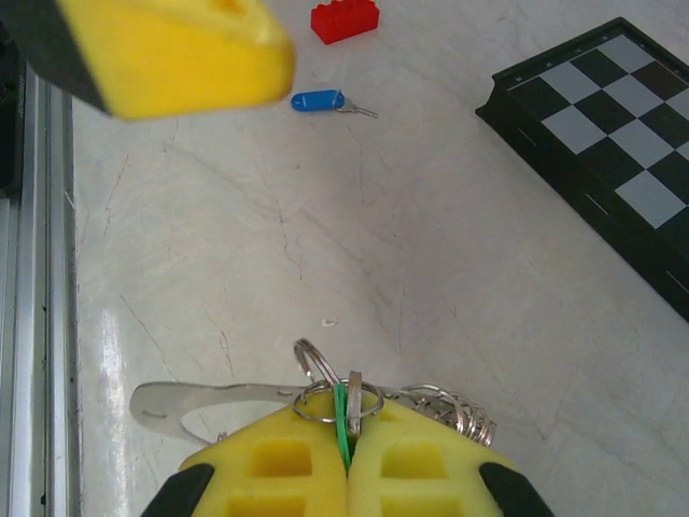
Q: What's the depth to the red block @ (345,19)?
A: Looks like 41.7 cm.
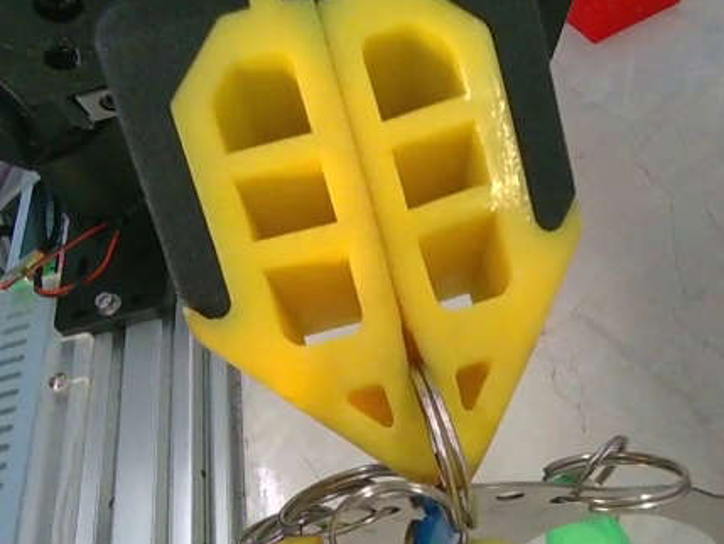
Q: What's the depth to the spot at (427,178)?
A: Looks like 8.8 cm.
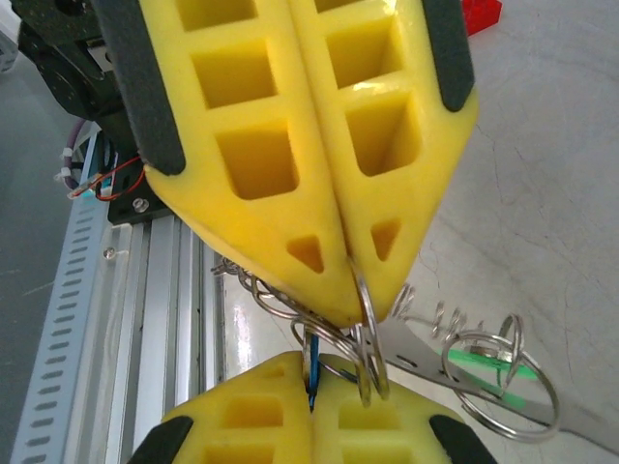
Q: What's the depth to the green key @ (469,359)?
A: Looks like 22.4 cm.
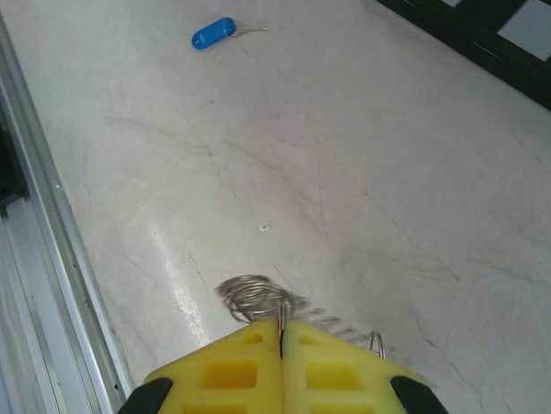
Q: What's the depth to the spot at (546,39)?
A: Looks like 26.1 cm.
